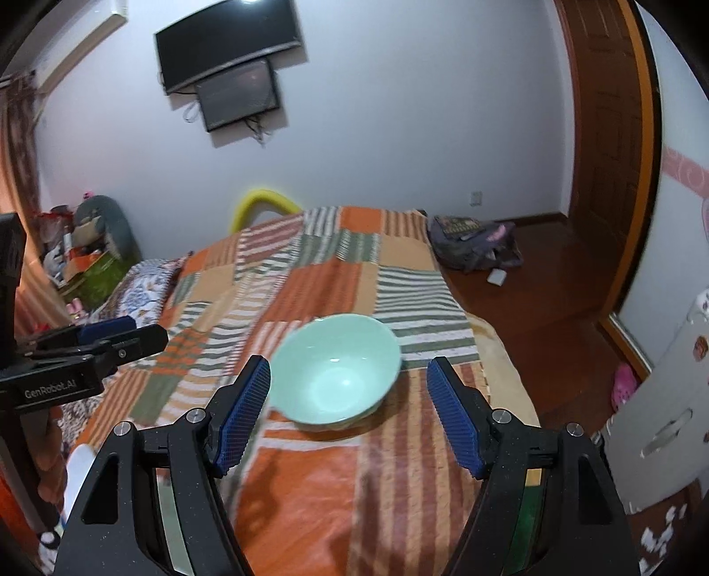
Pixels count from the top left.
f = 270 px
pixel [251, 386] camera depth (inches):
4
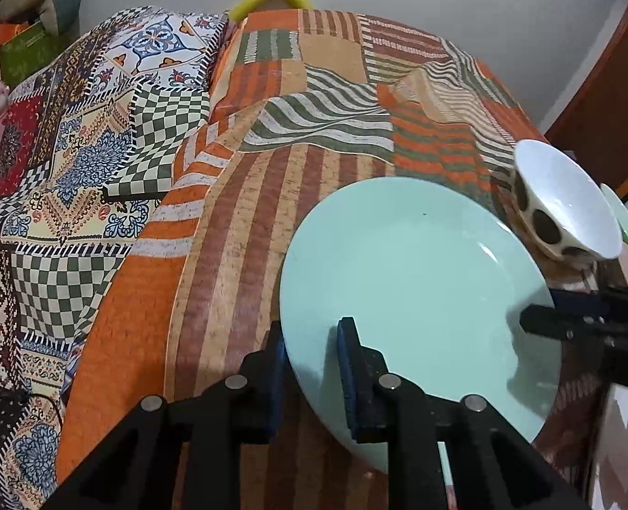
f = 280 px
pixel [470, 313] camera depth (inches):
6
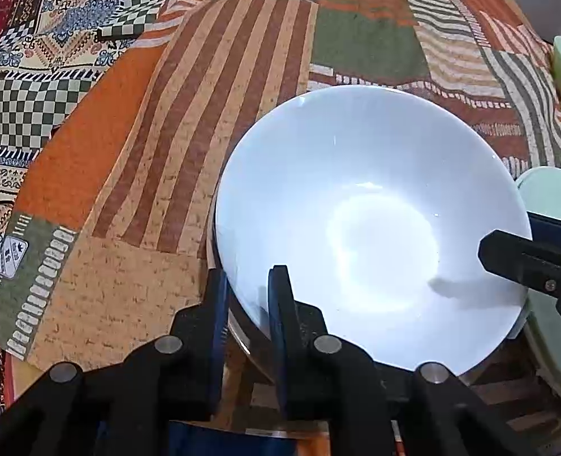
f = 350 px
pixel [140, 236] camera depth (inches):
7
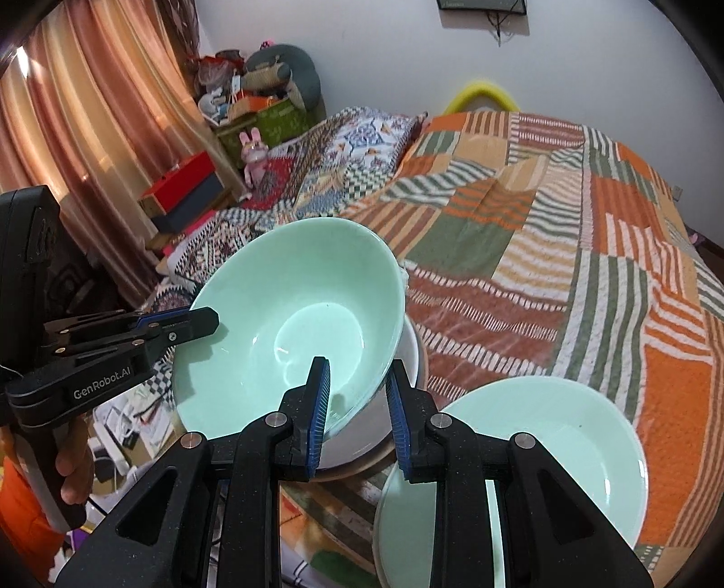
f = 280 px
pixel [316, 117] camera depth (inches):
54
